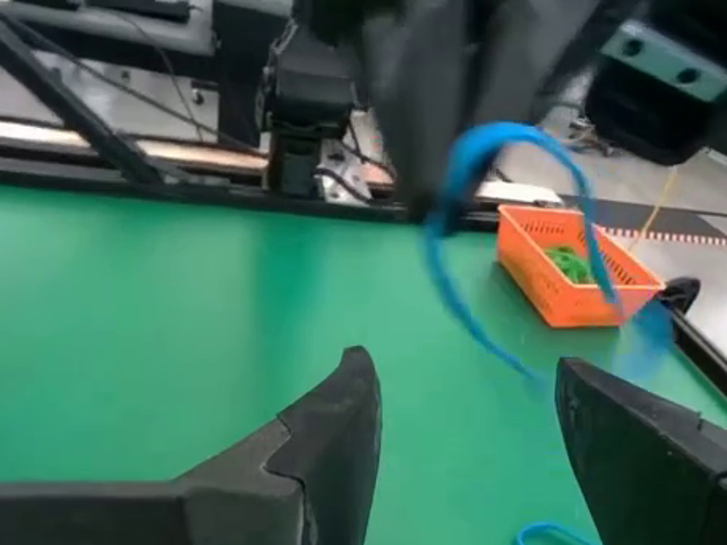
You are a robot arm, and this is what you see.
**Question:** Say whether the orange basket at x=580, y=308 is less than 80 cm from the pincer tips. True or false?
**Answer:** True.

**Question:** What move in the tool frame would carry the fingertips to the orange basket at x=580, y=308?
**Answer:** Right by 12.7 cm, down by 12.6 cm and forward by 33.0 cm.

